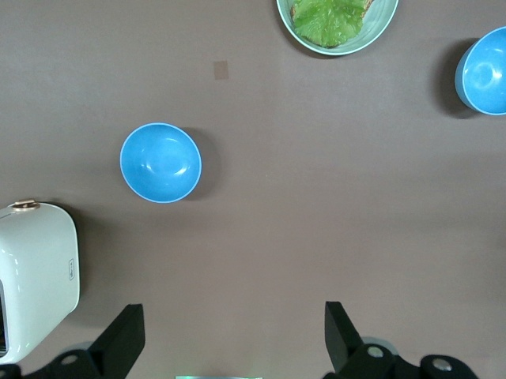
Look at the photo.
the sky-blue bowl at 160,161 width across: 5 in
